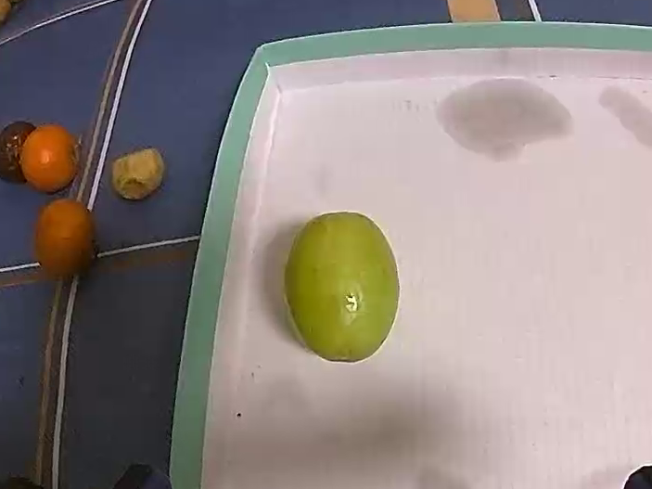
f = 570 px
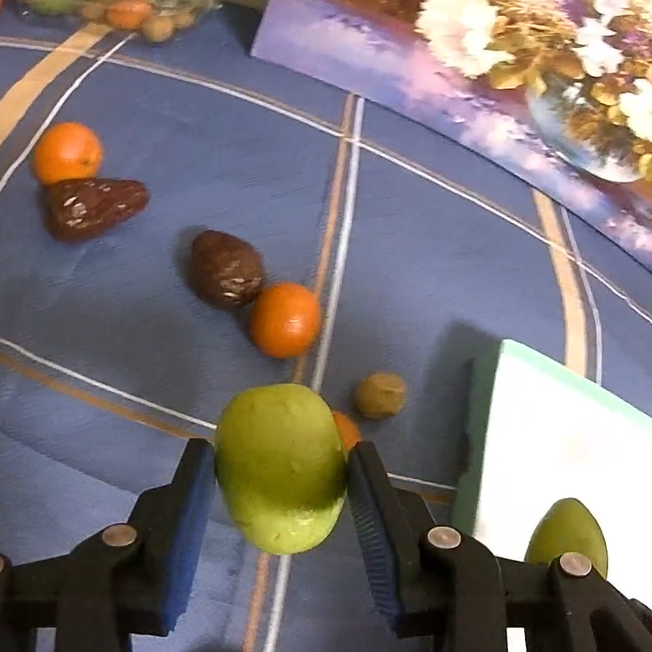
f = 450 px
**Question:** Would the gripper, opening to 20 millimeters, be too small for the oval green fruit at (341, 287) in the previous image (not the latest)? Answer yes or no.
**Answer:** yes

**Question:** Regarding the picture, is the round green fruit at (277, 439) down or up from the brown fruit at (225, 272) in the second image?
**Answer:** down

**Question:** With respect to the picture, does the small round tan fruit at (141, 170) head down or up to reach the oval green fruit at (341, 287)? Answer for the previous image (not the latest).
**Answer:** down

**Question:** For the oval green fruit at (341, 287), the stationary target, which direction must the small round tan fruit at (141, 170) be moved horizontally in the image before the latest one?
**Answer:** right

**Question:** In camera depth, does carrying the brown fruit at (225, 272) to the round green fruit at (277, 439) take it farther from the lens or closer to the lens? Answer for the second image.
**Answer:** closer

